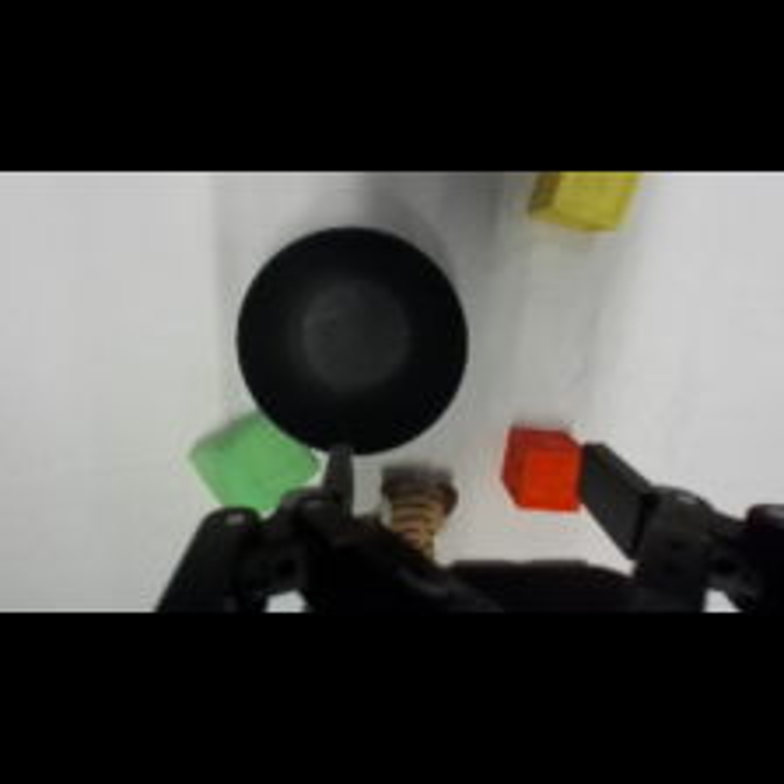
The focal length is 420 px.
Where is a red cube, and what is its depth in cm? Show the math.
Location: (540, 467)
Endpoints: (540, 432), (540, 509)
Apparent size = 509 - 432 = 77 px
Real size: about 6.8 cm
Distance = focal length * real size / apparent size = 420 * 6.8 / 77 = 37.1 cm
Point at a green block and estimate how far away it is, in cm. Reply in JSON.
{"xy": [250, 463], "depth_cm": 37.5}
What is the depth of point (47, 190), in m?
0.347
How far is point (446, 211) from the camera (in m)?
0.354
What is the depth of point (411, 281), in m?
0.348
